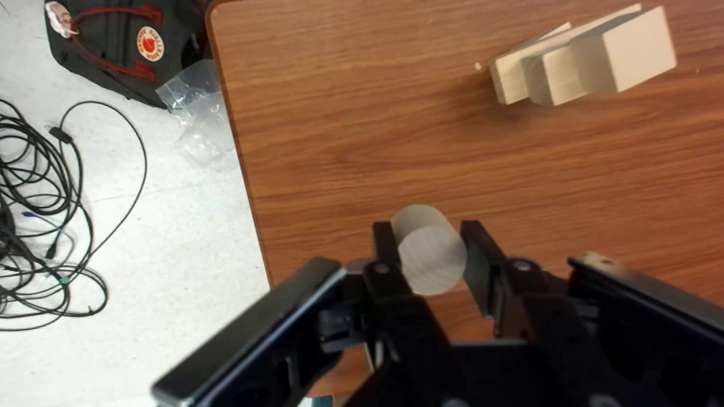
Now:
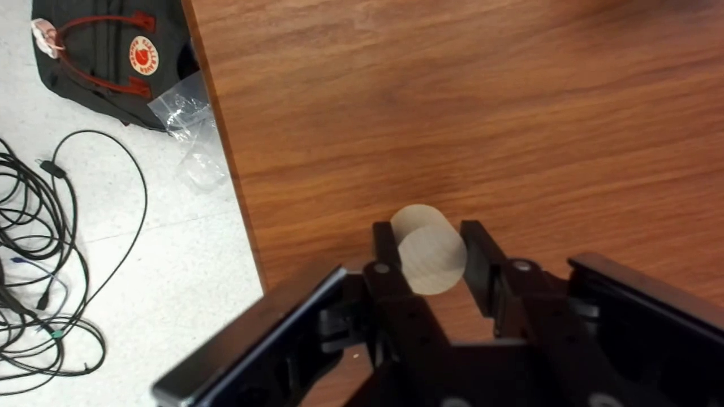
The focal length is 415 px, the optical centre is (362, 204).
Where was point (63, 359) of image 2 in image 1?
[69, 302]
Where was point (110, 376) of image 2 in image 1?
[111, 318]
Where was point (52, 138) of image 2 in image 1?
[60, 107]
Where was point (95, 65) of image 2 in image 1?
[106, 49]
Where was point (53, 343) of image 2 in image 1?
[60, 288]
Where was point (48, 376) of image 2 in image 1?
[56, 316]
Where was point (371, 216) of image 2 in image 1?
[328, 226]
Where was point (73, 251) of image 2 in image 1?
[79, 208]
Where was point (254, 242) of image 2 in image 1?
[260, 237]
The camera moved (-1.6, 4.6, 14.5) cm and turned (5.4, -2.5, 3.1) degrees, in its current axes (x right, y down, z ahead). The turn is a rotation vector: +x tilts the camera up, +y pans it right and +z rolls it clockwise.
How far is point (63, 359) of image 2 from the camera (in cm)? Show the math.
Same point in image 1: (69, 302)
Lens distortion: small
Without the rotation = (69, 302) rotated by (-5.4, 2.5, -3.1) degrees = (94, 356)
Disparity in x = 94 - 63 = 31 px
Pixels from centre = 94 - 362 = -268 px
Depth = (focal length * move right - pixels from centre * move ahead) / disparity = (415 * (-1.6) - (-268) * 14.5) / 31 = (-664 - (-3886)) / 31 = 3222 / 31 = 103.9 cm
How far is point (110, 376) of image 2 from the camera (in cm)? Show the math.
Same point in image 1: (111, 318)
Lens distortion: small
Without the rotation = (111, 318) rotated by (-5.4, 2.5, -3.1) degrees = (135, 371)
Disparity in x = 135 - 110 = 25 px
Pixels from centre = 135 - 362 = -227 px
Depth = (focal length * move right - pixels from centre * move ahead) / disparity = (415 * (-1.6) - (-227) * 14.5) / 25 = (-664 - (-3291.5)) / 25 = 2627.5 / 25 = 105.1 cm
